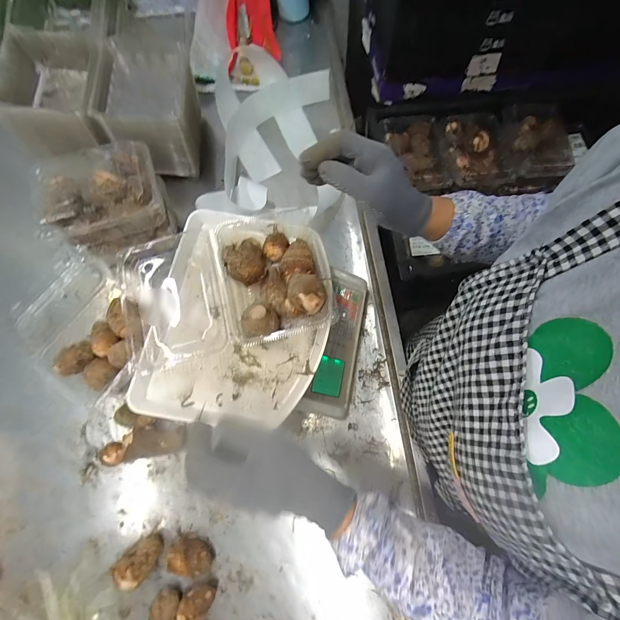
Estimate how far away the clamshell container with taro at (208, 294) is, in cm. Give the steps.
Edge pixels: (120, 284), (330, 284)
Actual size ~ 27.9 cm
Size in the image = 330 - 120 = 210 px
Focal length ~ 320 px
Depth = focal length * actual size / size in the image = 320 * 27.9 / 210 = 42.5 cm
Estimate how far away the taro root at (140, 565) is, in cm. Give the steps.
Edge pixels: (163, 536), (116, 585)
Actual size ~ 9.5 cm
Size in the image = sqrt((163 - 116)**2 + (585 - 536)**2) = 68 px
Depth = focal length * actual size / size in the image = 320 * 9.5 / 68 = 44.7 cm
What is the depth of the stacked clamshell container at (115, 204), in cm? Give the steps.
Edge pixels: (42, 219), (161, 181)
Actual size ~ 19.6 cm
Size in the image = sqrt((161 - 42)**2 + (219 - 181)**2) = 125 px
Depth = focal length * actual size / size in the image = 320 * 19.6 / 125 = 50.2 cm
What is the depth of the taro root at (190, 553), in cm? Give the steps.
Edge pixels: (165, 556), (215, 556)
Actual size ~ 6.9 cm
Size in the image = 215 - 165 = 50 px
Depth = focal length * actual size / size in the image = 320 * 6.9 / 50 = 44.2 cm
